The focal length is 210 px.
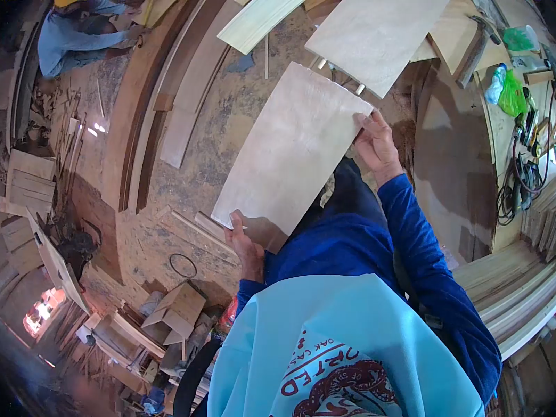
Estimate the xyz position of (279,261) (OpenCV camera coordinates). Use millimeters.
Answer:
(3, 126, 499)

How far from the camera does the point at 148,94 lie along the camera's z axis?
1.09 metres

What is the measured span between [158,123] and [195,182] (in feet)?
1.77

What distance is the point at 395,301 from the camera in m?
0.17

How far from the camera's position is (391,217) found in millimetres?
376

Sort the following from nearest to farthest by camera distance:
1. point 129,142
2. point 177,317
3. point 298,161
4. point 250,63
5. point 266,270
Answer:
point 298,161 → point 266,270 → point 250,63 → point 129,142 → point 177,317

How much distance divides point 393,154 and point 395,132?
100.8 centimetres

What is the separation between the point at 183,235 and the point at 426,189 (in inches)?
74.14

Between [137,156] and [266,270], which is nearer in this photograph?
[266,270]

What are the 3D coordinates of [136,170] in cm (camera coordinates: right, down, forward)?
(-108.5, -28.9, 136.0)

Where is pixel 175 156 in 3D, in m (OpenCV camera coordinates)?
(-0.752, -0.376, 1.405)

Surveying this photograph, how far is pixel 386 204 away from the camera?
1.281ft

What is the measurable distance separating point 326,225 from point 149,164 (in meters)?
1.50

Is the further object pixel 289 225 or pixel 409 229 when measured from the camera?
pixel 289 225

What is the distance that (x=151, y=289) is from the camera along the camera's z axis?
2.21 meters

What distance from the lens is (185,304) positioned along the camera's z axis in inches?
63.01

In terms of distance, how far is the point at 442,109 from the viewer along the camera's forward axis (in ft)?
2.08

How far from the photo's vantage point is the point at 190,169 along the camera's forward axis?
143.8cm

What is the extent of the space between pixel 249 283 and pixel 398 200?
1.219 ft

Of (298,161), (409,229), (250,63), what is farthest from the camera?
(250,63)

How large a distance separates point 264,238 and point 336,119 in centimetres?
32.9

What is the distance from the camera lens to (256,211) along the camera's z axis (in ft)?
1.67

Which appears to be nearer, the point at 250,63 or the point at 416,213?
the point at 416,213
